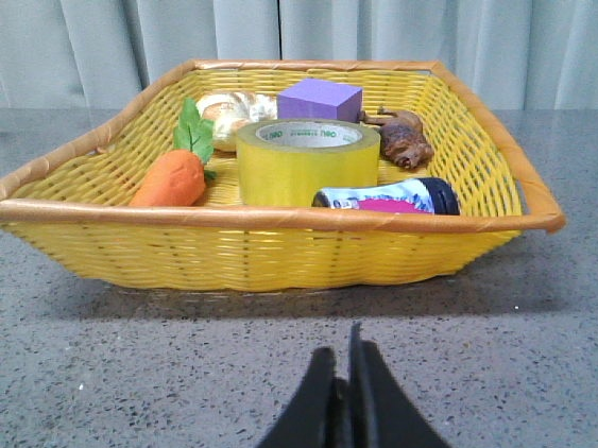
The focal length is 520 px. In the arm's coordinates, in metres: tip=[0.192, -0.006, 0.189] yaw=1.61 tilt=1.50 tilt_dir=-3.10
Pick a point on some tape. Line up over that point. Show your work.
Tape: pixel (306, 160)
Where the gripper would land: below the image
Gap right in the image ≈ -0.025 m
Gap up in the image ≈ 0.255 m
Image right, in the arm's axes = (cos(yaw), sin(yaw)) = (cos(1.61), sin(1.61)) = (-0.039, 0.999)
Image up, in the arm's axes = (-sin(yaw), cos(yaw)) = (-0.999, -0.039)
Move = gap right × image right + gap up × image up = -0.025 × (-0.039, 0.999) + 0.255 × (-0.999, -0.039) = (-0.254, -0.035) m
New position = tip + move = (0.192, -0.006) + (-0.254, -0.035) = (-0.062, -0.041) m
Distance to move = √((-0.254)² + (-0.035)²) = 0.256 m
Lined up to begin with (within 0.02 m)? 0.256 ≥ 0.02, so no
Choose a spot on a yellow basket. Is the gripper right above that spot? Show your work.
Yellow basket: pixel (276, 251)
Where the gripper would land: below the image
Gap right in the image ≈ -0.035 m
Gap up in the image ≈ 0.143 m
Image right, in the arm's axes = (cos(yaw), sin(yaw)) = (cos(1.61), sin(1.61)) = (-0.039, 0.999)
Image up, in the arm's axes = (-sin(yaw), cos(yaw)) = (-0.999, -0.039)
Move = gap right × image right + gap up × image up = -0.035 × (-0.039, 0.999) + 0.143 × (-0.999, -0.039) = (-0.141, -0.041) m
New position = tip + move = (0.192, -0.006) + (-0.141, -0.041) = (0.051, -0.047) m
Distance to move = √((-0.141)² + (-0.041)²) = 0.147 m
Lined up (within 0.02 m)? 0.147 ≥ 0.02, so no
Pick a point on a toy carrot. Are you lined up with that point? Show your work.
Toy carrot: pixel (170, 178)
Where the gripper would land: below the image
Gap right in the image ≈ -0.122 m
Gap up in the image ≈ 0.262 m
Image right, in the arm's axes = (cos(yaw), sin(yaw)) = (cos(1.61), sin(1.61)) = (-0.039, 0.999)
Image up, in the arm's axes = (-sin(yaw), cos(yaw)) = (-0.999, -0.039)
Move = gap right × image right + gap up × image up = -0.122 × (-0.039, 0.999) + 0.262 × (-0.999, -0.039) = (-0.257, -0.132) m
New position = tip + move = (0.192, -0.006) + (-0.257, -0.132) = (-0.065, -0.138) m
Distance to move = √((-0.257)² + (-0.132)²) = 0.289 m
Lined up (within 0.02 m)? 0.289 ≥ 0.02, so no
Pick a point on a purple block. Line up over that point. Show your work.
Purple block: pixel (319, 99)
Where the gripper would land: below the image
Gap right in the image ≈ -0.019 m
Gap up in the image ≈ 0.377 m
Image right, in the arm's axes = (cos(yaw), sin(yaw)) = (cos(1.61), sin(1.61)) = (-0.039, 0.999)
Image up, in the arm's axes = (-sin(yaw), cos(yaw)) = (-0.999, -0.039)
Move = gap right × image right + gap up × image up = -0.019 × (-0.039, 0.999) + 0.377 × (-0.999, -0.039) = (-0.376, -0.034) m
New position = tip + move = (0.192, -0.006) + (-0.376, -0.034) = (-0.184, -0.040) m
Distance to move = √((-0.376)² + (-0.034)²) = 0.378 m
Lined up to begin with (within 0.02 m)? 0.378 ≥ 0.02, so no
